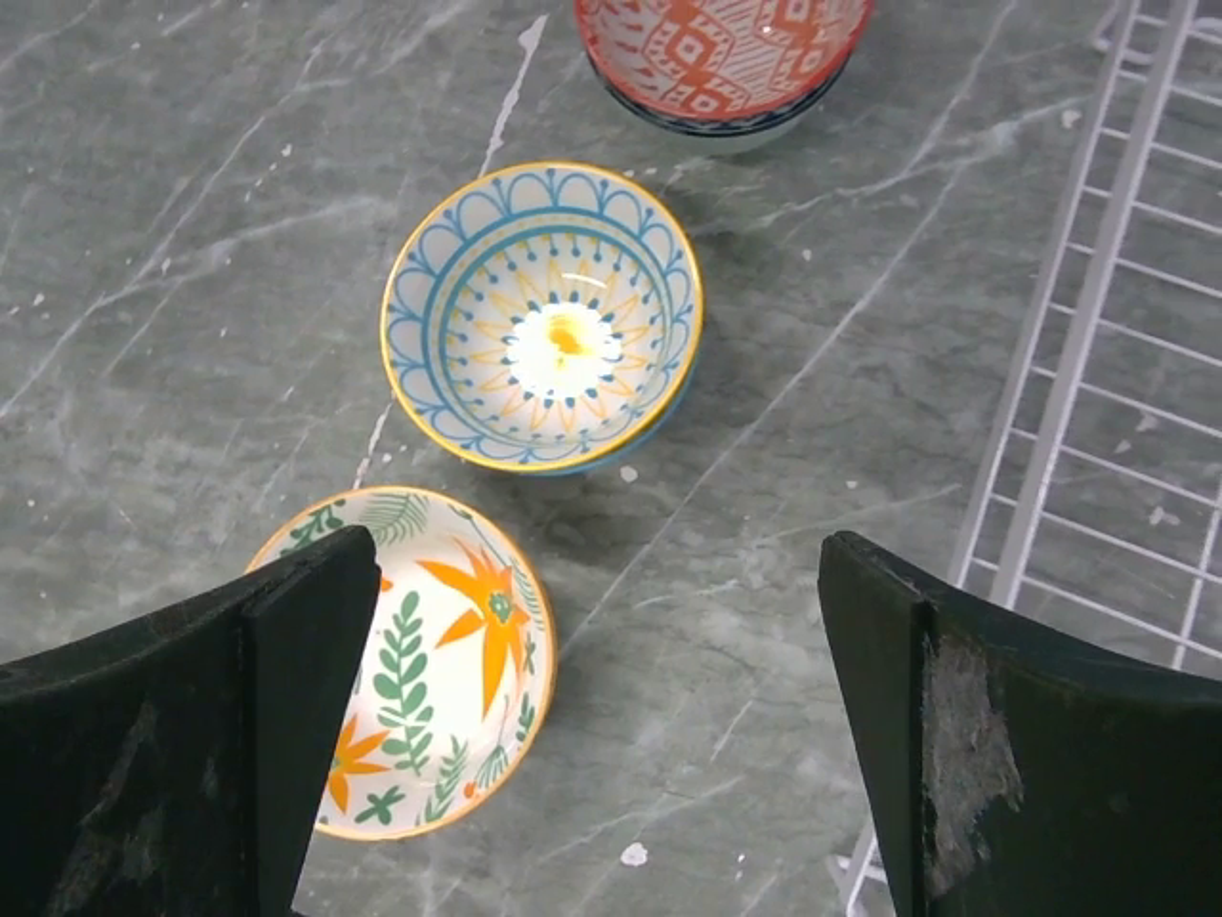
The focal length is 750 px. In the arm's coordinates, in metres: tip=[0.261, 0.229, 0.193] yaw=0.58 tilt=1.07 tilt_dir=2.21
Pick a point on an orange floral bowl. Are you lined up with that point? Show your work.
Orange floral bowl: at (455, 679)
Spot straight below the gripper: (658, 567)
Gap right in the image ≈ -0.081 m
Gap up in the image ≈ -0.046 m
Image right, in the arm's axes = (cos(yaw), sin(yaw)) = (cos(0.58), sin(0.58)) = (0.836, 0.548)
Image up, in the arm's axes = (-sin(yaw), cos(yaw)) = (-0.548, 0.836)
Move = gap right * image right + gap up * image up = -0.081 * (0.836, 0.548) + (-0.046) * (-0.548, 0.836) = (-0.043, -0.083) m
Goal = tip + move = (0.261, 0.229) + (-0.043, -0.083) = (0.218, 0.146) m
Length of the move = sqrt((-0.043)^2 + (-0.083)^2) = 0.093 m
Lined up (within 0.02 m)? 0.093 >= 0.02, so no
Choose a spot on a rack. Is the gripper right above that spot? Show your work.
Rack: at (1093, 524)
Spot straight below the gripper: (658, 567)
Gap right in the image ≈ 0.187 m
Gap up in the image ≈ 0.019 m
Image right, in the arm's axes = (cos(yaw), sin(yaw)) = (cos(0.58), sin(0.58)) = (0.836, 0.548)
Image up, in the arm's axes = (-sin(yaw), cos(yaw)) = (-0.548, 0.836)
Move = gap right * image right + gap up * image up = 0.187 * (0.836, 0.548) + 0.019 * (-0.548, 0.836) = (0.146, 0.118) m
Goal = tip + move = (0.261, 0.229) + (0.146, 0.118) = (0.407, 0.347) m
Length of the move = sqrt(0.146^2 + 0.118^2) = 0.188 m
Lined up (within 0.02 m)? 0.188 >= 0.02, so no
